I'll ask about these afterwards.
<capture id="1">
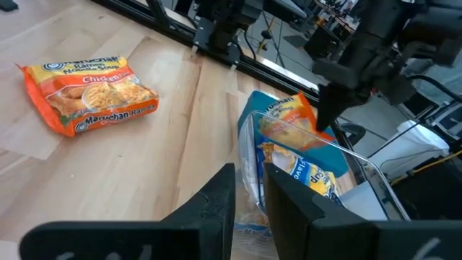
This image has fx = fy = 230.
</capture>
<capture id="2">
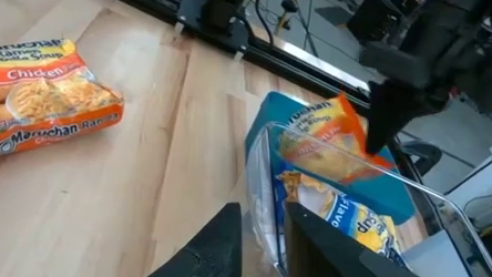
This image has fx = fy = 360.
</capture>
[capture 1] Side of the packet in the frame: left.
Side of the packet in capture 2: left.
